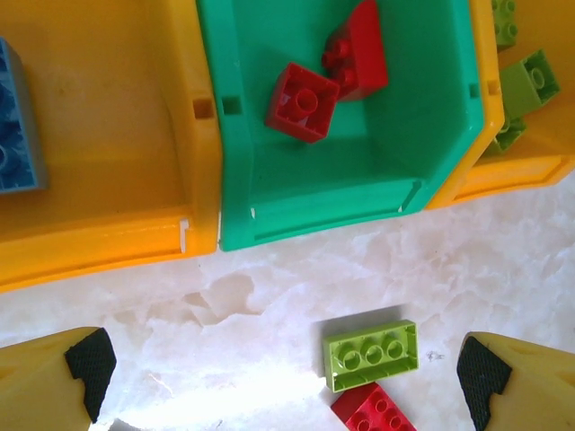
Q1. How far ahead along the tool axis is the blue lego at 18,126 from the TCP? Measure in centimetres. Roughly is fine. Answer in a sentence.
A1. The remaining forward travel before the fingers are even with the blue lego at 18,126 is 9 cm.

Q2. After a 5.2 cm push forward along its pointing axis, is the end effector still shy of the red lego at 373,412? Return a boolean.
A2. true

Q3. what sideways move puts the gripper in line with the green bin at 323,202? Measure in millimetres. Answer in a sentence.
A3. The left-right offset of the green bin at 323,202 with respect to the end effector is 19 mm to the right.

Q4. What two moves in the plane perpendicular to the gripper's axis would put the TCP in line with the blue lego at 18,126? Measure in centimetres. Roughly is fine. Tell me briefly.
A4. It's 12 cm to the left and 4 cm up.

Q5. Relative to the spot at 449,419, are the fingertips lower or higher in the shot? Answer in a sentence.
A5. The fingertips are higher in the shot.

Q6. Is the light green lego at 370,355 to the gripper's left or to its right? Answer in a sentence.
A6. Measured against the claw, the light green lego at 370,355 lies right.

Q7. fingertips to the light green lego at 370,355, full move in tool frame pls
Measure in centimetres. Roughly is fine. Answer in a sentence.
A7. Go 6 cm to the right, 11 cm down and 10 cm forward.

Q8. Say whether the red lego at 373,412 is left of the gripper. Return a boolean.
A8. false

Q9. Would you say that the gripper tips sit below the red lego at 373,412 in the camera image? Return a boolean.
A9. False.

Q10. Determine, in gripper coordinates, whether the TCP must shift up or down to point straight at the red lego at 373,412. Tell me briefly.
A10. Move down.

